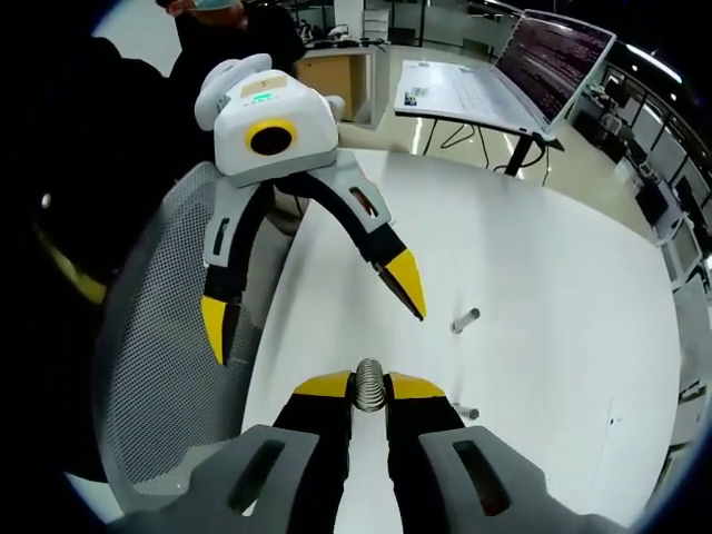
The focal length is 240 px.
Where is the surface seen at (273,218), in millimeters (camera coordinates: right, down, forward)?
(-132, -76, 312)

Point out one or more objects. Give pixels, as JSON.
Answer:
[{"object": "mesh chair", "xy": [179, 334]}]

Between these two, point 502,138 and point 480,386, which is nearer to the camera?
point 480,386

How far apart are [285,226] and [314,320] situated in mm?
148

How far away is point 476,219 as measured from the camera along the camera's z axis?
343mm

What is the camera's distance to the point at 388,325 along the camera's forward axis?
271 millimetres

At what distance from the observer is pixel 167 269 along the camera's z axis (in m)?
0.179

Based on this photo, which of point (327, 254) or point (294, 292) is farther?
point (327, 254)

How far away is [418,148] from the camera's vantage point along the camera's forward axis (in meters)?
1.667

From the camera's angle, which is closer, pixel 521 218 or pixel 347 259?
pixel 347 259

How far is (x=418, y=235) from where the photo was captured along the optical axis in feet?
1.080

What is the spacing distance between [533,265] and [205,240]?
0.412 m

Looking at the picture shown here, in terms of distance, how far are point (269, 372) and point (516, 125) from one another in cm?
48.0

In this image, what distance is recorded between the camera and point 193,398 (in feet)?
0.620

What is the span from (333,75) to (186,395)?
6.928ft

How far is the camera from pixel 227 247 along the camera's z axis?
138mm

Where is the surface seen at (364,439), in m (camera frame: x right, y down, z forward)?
(-0.001, 0.184, 0.210)

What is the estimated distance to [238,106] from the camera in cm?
8.2
